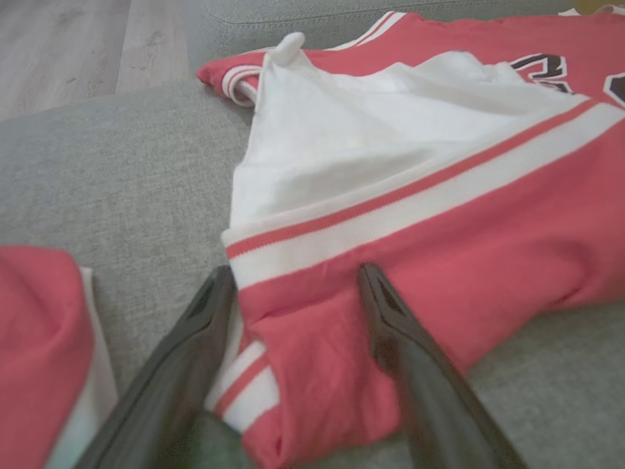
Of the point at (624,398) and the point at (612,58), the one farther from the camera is the point at (612,58).
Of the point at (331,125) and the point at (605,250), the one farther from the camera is the point at (331,125).
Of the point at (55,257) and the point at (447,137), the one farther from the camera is the point at (447,137).
